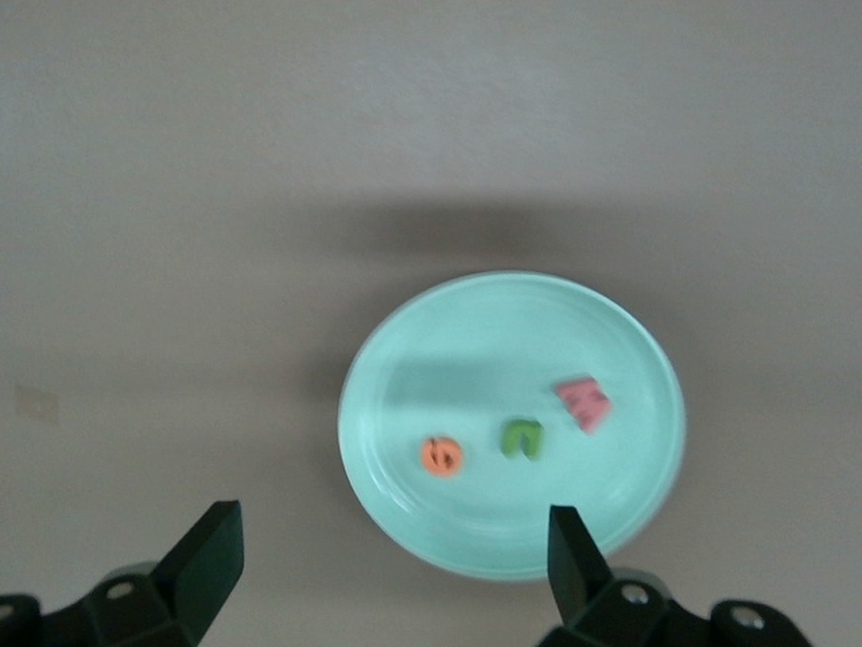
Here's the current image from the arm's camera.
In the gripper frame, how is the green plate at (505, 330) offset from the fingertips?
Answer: right: 5.4 cm / up: 4.0 cm / forward: 14.7 cm
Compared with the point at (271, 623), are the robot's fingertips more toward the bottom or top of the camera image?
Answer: top
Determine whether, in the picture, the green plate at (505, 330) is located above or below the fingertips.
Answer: above
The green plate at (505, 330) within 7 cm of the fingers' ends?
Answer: no
